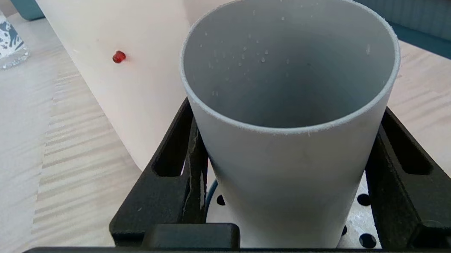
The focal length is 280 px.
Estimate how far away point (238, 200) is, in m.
0.099
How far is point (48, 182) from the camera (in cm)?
27.0
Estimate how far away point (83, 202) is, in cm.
24.3
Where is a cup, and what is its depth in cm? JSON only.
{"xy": [291, 56], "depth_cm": 12.5}
